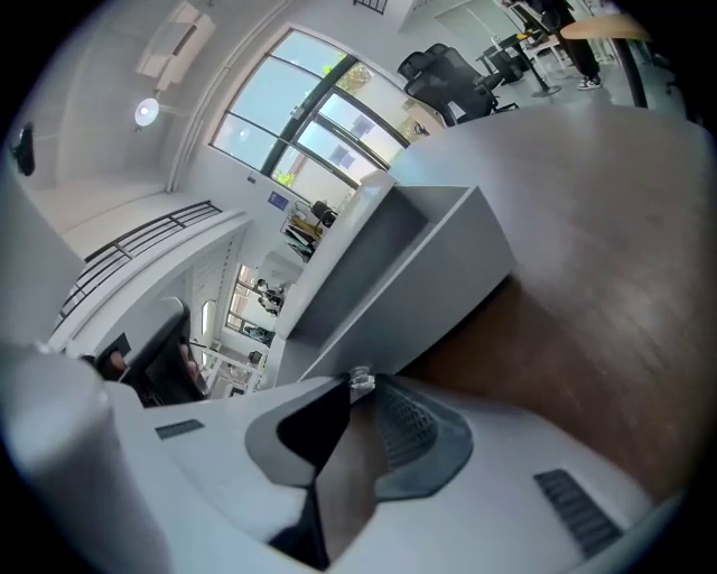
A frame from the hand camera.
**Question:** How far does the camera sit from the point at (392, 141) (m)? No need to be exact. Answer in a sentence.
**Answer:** The estimated depth of the point at (392, 141) from the camera is 3.28 m.

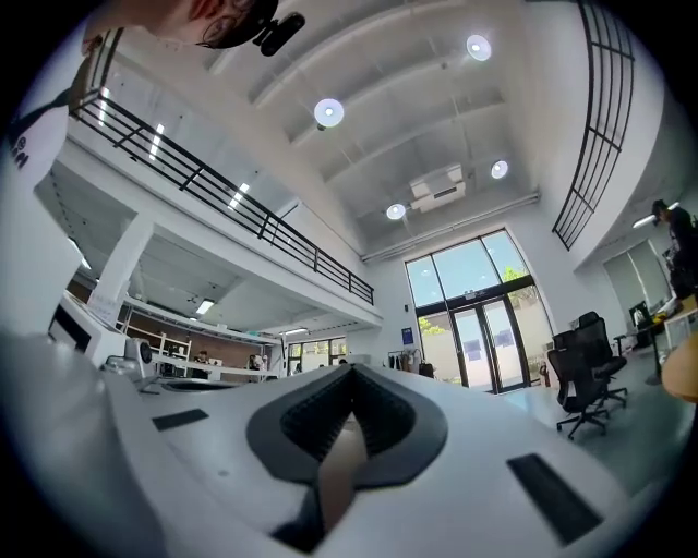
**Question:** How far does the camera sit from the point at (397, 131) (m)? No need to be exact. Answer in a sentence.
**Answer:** The estimated depth of the point at (397, 131) from the camera is 3.43 m.

